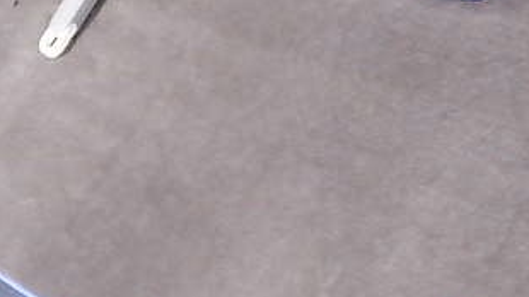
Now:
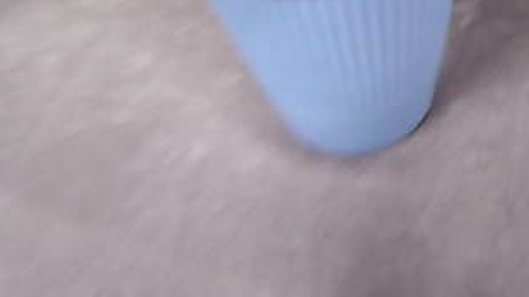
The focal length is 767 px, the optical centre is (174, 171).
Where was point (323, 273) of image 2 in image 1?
[442, 82]
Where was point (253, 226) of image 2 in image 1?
[393, 50]
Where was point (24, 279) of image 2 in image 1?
[223, 85]
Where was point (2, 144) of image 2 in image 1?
out of view
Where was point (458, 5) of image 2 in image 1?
out of view
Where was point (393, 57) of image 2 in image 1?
out of view
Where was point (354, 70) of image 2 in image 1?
out of view
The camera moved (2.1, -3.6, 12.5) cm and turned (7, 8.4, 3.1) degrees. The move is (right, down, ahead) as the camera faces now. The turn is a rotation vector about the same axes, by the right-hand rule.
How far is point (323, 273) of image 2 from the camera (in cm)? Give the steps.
In image 1: (442, 82)
Lens distortion: small
Without the rotation = (442, 82) rotated by (-7, -8.4, -3.1) degrees = (317, 167)
Shift in y = 167 − 273 = -106 px
Pixels from centre = 167 − 171 = -4 px
Depth = (focal length × move down − pixels from centre × move ahead) / shift = (767 × (-3.6) − (-4) × 12.5) / (-106) = (-2761.2 − (-50)) / (-106) = -2711.2 / (-106) = 25.6 cm
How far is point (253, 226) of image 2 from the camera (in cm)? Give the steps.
In image 1: (393, 50)
Lens distortion: small
Without the rotation = (393, 50) rotated by (-7, -8.4, -3.1) degrees = (269, 139)
Shift in y = 139 − 226 = -87 px
Pixels from centre = 139 − 171 = -32 px
Depth = (focal length × move down − pixels from centre × move ahead) / shift = (767 × (-3.6) − (-32) × 12.5) / (-87) = (-2761.2 − (-400)) / (-87) = -2361.2 / (-87) = 27.1 cm
